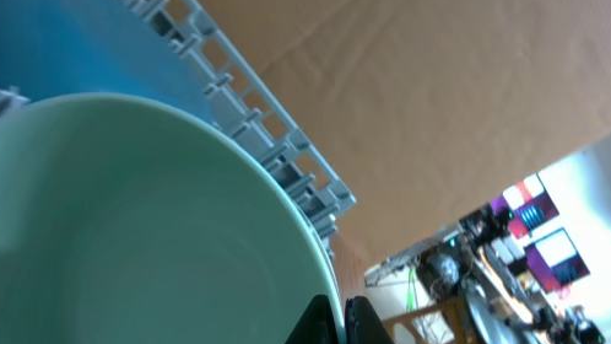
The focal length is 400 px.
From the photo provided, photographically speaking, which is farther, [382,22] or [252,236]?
[382,22]

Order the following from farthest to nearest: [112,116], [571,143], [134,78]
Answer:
[571,143] → [134,78] → [112,116]

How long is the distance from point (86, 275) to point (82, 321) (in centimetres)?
1.5

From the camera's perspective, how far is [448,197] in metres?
0.68

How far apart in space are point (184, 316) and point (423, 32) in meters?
0.54

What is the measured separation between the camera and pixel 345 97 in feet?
2.03

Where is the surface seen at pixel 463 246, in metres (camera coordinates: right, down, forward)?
(0.888, 0.417, 2.170)

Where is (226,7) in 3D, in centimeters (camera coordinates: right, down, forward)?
(-11.2, -23.5, 58.3)

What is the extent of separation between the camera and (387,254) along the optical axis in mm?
743

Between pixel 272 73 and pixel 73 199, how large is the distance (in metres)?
0.51

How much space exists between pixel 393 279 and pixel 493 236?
0.85 meters

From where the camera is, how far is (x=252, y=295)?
5.31 inches

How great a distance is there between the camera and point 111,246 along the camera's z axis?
0.464 ft

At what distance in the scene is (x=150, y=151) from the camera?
4.95 inches

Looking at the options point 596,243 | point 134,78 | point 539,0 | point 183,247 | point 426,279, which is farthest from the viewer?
point 596,243

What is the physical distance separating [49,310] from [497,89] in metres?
0.61

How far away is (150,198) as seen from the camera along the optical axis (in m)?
0.14

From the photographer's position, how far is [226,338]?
5.42 inches

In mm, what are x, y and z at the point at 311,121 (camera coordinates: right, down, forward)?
(10, -81, 642)

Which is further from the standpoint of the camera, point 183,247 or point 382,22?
point 382,22

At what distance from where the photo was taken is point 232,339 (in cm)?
13.7

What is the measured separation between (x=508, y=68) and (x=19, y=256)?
0.62 m

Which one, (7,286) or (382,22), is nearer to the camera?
(7,286)
